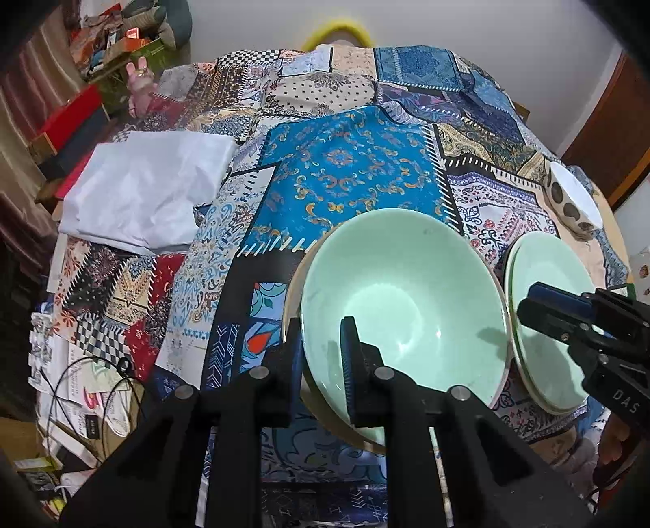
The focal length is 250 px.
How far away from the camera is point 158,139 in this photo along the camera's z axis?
406 millimetres

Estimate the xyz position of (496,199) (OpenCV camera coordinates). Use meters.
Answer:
(0.208, -0.077, 0.246)

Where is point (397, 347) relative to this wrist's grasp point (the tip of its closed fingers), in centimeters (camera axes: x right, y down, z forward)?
(4.8, 2.2, 2.6)

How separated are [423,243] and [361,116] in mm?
224

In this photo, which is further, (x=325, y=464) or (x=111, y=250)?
(x=111, y=250)

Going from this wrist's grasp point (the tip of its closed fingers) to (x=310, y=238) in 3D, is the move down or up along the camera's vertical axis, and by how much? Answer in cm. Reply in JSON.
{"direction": "up", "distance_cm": 5.5}

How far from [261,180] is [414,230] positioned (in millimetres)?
208

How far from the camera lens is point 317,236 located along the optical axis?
20.6 cm

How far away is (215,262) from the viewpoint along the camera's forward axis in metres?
0.236

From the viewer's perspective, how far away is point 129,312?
0.301 m

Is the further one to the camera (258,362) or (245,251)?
(245,251)

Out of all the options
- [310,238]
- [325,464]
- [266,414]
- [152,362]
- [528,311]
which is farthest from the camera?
[152,362]

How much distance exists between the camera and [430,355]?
155 millimetres

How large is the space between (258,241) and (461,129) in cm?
34.1

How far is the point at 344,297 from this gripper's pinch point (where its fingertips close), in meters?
0.028

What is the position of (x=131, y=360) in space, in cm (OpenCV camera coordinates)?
(-29.2, 14.6, 26.8)

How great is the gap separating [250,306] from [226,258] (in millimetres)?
71

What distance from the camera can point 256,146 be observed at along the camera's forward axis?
1.079 ft

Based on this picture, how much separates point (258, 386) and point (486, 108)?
2.214ft

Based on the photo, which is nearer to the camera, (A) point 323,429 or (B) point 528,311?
(B) point 528,311

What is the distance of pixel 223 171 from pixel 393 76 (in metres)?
0.536

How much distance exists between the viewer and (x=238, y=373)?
6.36 inches

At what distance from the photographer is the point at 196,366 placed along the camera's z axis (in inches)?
6.96

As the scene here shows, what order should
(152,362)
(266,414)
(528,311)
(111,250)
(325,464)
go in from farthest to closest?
1. (111,250)
2. (152,362)
3. (325,464)
4. (528,311)
5. (266,414)

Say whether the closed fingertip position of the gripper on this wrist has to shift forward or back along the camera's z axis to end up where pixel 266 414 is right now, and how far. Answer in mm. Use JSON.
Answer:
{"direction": "back", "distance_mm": 65}

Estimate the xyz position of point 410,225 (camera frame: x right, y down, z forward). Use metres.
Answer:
(0.056, -0.025, 0.158)

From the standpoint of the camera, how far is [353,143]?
0.280 m
